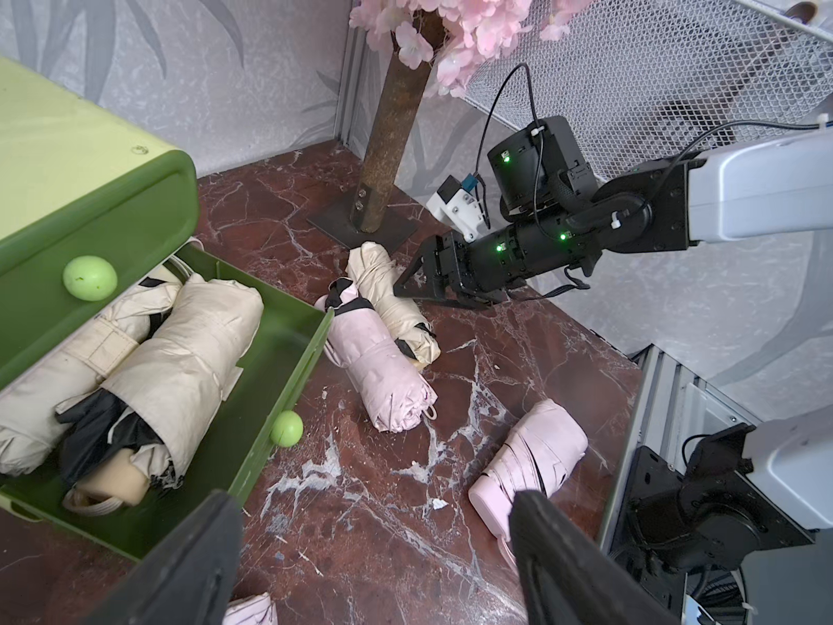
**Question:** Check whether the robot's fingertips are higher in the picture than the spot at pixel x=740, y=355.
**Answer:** no

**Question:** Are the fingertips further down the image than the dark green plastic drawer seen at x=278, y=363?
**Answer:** yes

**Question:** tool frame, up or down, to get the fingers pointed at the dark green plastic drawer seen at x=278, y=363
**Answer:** down

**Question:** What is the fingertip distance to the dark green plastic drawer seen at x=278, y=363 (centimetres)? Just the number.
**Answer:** 23.3

